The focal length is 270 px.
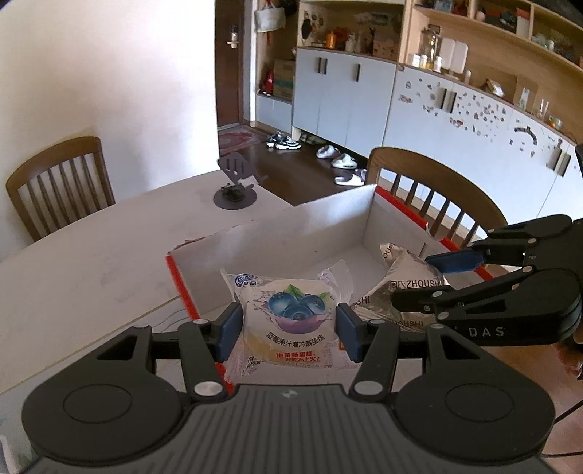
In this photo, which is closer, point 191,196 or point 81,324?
point 81,324

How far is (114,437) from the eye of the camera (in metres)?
0.04

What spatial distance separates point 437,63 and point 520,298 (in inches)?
80.32

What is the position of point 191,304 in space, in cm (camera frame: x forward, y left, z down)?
(20.2, 7.7, 4.9)

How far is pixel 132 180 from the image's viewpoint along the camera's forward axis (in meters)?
1.05

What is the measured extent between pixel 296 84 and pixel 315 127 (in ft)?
1.50

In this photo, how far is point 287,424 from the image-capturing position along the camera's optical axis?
0.158 ft

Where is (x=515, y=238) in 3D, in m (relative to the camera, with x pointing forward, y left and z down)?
(0.148, -0.165, -0.003)

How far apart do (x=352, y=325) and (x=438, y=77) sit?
182.1cm

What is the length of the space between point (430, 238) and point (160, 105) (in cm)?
112.1

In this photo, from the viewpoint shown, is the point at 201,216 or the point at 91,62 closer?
the point at 201,216

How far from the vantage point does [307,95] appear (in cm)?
217.5

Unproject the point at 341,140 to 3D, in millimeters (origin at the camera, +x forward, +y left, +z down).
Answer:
(2143, -439, -850)

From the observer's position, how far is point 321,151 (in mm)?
2351

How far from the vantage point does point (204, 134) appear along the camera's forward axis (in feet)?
3.86

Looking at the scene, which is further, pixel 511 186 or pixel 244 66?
pixel 244 66

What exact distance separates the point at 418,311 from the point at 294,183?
1.94 metres

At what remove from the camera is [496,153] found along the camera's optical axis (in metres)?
1.22

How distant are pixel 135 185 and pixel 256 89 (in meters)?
2.15

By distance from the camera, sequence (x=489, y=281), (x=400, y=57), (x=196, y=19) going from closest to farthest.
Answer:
(x=489, y=281)
(x=196, y=19)
(x=400, y=57)

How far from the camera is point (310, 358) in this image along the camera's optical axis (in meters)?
0.13

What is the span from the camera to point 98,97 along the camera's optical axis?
74.4 cm

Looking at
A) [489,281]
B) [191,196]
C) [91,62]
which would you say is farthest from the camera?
[91,62]
